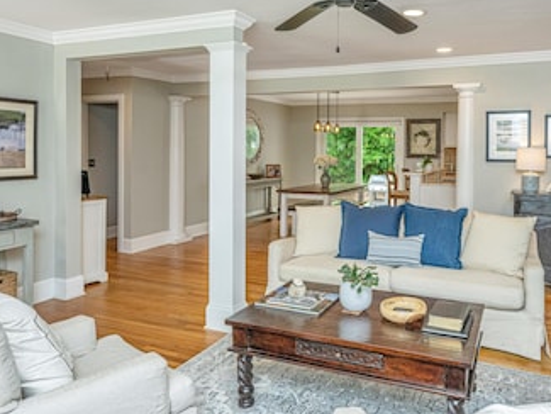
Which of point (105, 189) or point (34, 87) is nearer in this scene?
point (34, 87)

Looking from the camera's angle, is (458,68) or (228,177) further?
(458,68)

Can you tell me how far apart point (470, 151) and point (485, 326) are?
2238mm

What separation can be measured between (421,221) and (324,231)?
82 cm

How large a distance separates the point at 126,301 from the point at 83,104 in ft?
11.7

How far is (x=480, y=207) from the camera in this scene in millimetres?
4746

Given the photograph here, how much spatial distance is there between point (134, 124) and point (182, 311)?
120 inches

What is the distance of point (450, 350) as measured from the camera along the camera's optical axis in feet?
6.77

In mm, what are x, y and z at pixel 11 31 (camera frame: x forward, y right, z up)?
(4185, -2154, 1484)

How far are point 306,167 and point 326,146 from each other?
2.05 ft

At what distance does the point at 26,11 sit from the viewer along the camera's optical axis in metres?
3.73

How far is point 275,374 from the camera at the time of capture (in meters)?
3.00

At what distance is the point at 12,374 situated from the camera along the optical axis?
5.71 ft

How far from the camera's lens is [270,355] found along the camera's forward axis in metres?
2.50

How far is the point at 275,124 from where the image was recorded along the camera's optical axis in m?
9.28

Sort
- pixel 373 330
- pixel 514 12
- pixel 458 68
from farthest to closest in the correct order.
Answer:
pixel 458 68 > pixel 514 12 > pixel 373 330

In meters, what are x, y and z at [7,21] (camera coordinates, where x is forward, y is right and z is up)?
(4.08, -2.13, 1.53)

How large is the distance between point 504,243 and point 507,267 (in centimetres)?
17

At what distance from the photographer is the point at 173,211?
7.10 metres

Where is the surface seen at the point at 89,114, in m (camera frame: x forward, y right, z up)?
(7.33, -2.66, 1.40)

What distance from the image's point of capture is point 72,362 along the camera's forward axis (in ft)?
6.84

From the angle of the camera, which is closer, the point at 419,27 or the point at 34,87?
the point at 419,27

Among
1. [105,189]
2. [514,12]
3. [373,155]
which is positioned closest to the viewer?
[514,12]
